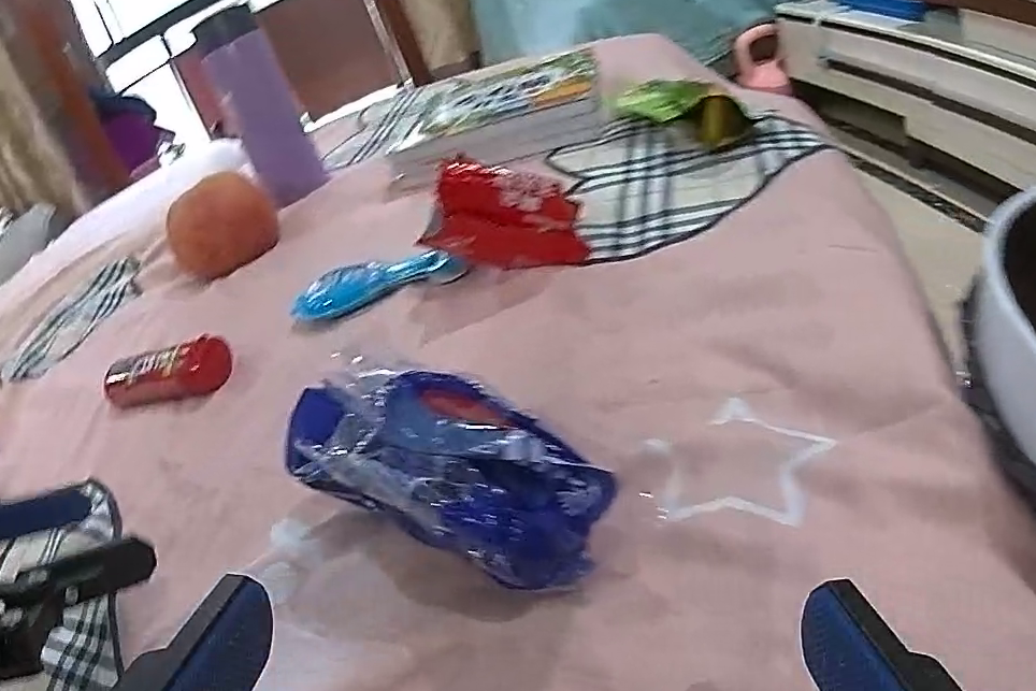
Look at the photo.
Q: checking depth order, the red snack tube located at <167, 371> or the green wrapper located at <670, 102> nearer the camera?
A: red snack tube
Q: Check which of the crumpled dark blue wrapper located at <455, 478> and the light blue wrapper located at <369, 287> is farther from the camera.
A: light blue wrapper
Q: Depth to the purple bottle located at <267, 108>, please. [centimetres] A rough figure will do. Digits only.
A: 51
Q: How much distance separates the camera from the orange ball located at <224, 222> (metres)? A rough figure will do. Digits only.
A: 0.46
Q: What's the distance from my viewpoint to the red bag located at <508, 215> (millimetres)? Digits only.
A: 301
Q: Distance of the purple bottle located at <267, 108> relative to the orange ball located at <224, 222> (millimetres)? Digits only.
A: 132
